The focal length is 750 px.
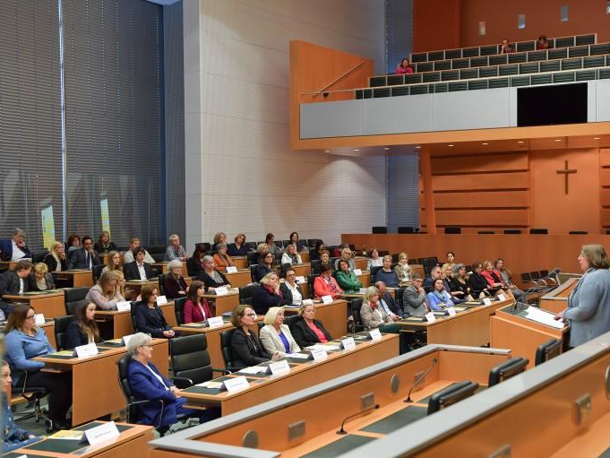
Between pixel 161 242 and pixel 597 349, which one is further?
pixel 161 242

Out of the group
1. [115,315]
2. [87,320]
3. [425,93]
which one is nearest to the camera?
[87,320]

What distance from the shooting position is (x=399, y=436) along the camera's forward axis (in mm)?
2076

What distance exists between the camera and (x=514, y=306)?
659cm

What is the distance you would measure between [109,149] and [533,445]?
1320 centimetres

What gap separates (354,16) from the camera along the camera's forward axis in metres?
20.0

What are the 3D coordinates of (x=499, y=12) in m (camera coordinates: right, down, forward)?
(5.20, -5.77, 20.13)

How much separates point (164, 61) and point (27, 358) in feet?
36.0

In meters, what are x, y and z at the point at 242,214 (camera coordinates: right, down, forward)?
(-1.35, -0.31, 16.16)

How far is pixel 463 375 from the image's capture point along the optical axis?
4571 mm

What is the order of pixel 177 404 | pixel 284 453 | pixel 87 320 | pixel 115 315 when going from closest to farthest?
1. pixel 284 453
2. pixel 177 404
3. pixel 87 320
4. pixel 115 315

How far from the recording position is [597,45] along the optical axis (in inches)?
600

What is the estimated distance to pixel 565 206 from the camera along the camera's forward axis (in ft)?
59.1

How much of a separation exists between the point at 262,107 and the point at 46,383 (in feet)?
38.5

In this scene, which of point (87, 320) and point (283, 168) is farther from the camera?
point (283, 168)

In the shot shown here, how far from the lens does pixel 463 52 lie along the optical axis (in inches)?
746

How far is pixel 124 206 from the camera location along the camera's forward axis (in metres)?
15.1

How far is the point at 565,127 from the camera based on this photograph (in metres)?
14.0

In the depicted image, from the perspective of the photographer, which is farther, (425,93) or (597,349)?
(425,93)

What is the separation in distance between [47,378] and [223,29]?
11066 mm

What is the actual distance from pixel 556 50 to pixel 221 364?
36.8 feet

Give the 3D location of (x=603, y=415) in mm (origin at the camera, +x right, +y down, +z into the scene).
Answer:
(1334, 833, 3368)

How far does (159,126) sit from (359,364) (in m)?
10.7
